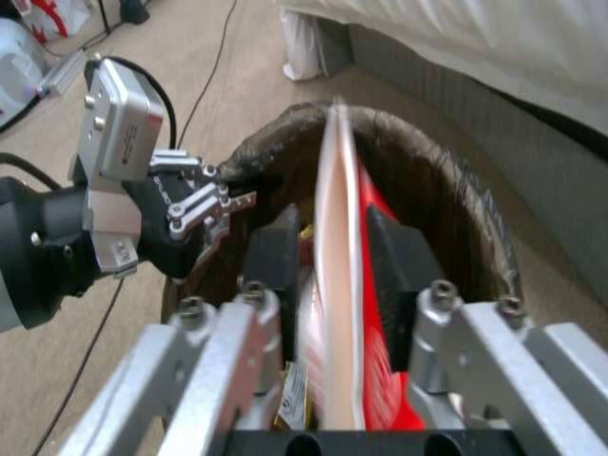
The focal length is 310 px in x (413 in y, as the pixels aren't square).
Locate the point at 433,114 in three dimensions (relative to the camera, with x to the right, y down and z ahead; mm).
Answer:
(353, -234, 834)

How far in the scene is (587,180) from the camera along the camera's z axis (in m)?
0.456

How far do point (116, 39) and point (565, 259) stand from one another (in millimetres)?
1919

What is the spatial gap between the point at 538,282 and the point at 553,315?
4.9 centimetres

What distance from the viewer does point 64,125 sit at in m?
1.235

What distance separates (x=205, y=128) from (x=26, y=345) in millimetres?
641

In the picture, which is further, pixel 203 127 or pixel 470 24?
pixel 203 127

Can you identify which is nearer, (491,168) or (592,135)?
(592,135)

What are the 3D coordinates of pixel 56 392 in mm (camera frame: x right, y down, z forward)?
(-513, 255, 640)

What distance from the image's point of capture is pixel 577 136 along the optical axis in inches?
17.59

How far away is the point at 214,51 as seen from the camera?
124.3 cm

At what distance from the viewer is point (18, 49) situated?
53.17 inches

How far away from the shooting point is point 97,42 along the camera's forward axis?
5.296 ft

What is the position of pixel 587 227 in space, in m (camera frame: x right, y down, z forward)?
(0.452, -0.002, 0.486)

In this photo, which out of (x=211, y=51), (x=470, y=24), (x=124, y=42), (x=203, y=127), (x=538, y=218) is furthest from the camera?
(x=124, y=42)

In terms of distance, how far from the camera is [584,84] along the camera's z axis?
36.4cm

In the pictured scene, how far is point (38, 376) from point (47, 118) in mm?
1012

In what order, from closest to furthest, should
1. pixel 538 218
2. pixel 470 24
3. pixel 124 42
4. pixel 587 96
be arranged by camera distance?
pixel 587 96 < pixel 470 24 < pixel 538 218 < pixel 124 42

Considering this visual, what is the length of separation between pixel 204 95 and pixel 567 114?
3.430 feet

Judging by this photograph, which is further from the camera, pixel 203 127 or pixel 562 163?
pixel 203 127

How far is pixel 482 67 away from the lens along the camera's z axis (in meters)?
0.495

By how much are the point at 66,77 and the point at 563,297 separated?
193.1cm

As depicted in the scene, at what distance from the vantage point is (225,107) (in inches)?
41.29
